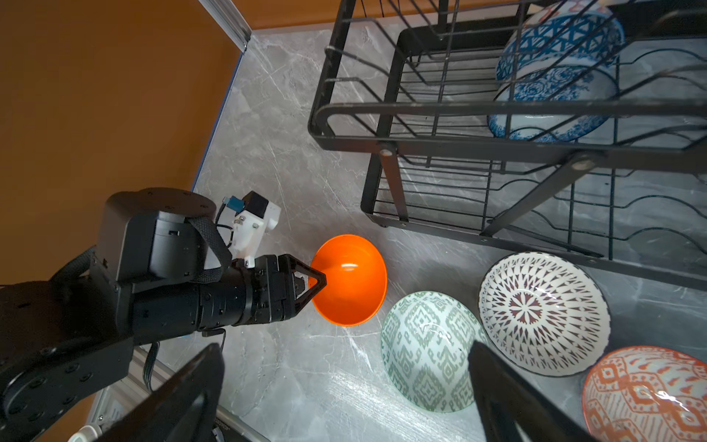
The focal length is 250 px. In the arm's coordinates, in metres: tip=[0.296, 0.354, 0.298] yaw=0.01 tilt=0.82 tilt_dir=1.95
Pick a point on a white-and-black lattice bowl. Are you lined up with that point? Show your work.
White-and-black lattice bowl: pixel (543, 309)
Spot straight below the gripper: (413, 309)
Offset right in the picture ≈ 0.146 m
Offset up in the picture ≈ 0.000 m
Picture right, in the arm's axes = (cos(yaw), sin(yaw)) = (cos(0.01), sin(0.01)) = (1.000, 0.010)
Picture up, in the arm's axes = (-sin(yaw), cos(yaw)) = (-0.010, 1.000)
Move = offset right × picture right + offset up × picture up = 0.146 × (1.000, 0.010) + 0.000 × (-0.010, 1.000) = (0.146, 0.001) m
Target = tip + move = (0.296, 0.354) + (0.146, 0.001) = (0.442, 0.355) m
Length of the move = √(0.146² + 0.001²) = 0.146 m
Lined up (within 0.02 m)? 0.146 ≥ 0.02, so no
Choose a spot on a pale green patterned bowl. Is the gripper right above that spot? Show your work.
Pale green patterned bowl: pixel (424, 351)
Spot straight below the gripper: (413, 309)
Offset right in the picture ≈ 0.007 m
Offset up in the picture ≈ -0.050 m
Picture right, in the arm's axes = (cos(yaw), sin(yaw)) = (cos(0.01), sin(0.01)) = (1.000, 0.010)
Picture up, in the arm's axes = (-sin(yaw), cos(yaw)) = (-0.010, 1.000)
Move = offset right × picture right + offset up × picture up = 0.007 × (1.000, 0.010) + (-0.050) × (-0.010, 1.000) = (0.007, -0.050) m
Target = tip + move = (0.296, 0.354) + (0.007, -0.050) = (0.303, 0.304) m
Length of the move = √(0.007² + (-0.050)²) = 0.050 m
Lined up (within 0.02 m)? 0.050 ≥ 0.02, so no
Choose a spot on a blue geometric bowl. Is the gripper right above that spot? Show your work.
Blue geometric bowl: pixel (561, 39)
Spot straight below the gripper: (413, 309)
Offset right in the picture ≈ 0.183 m
Offset up in the picture ≈ 0.258 m
Picture right, in the arm's axes = (cos(yaw), sin(yaw)) = (cos(0.01), sin(0.01)) = (1.000, 0.010)
Picture up, in the arm's axes = (-sin(yaw), cos(yaw)) = (-0.010, 1.000)
Move = offset right × picture right + offset up × picture up = 0.183 × (1.000, 0.010) + 0.258 × (-0.010, 1.000) = (0.180, 0.260) m
Target = tip + move = (0.296, 0.354) + (0.180, 0.260) = (0.476, 0.614) m
Length of the move = √(0.180² + 0.260²) = 0.316 m
Lined up (within 0.02 m)? 0.316 ≥ 0.02, so no
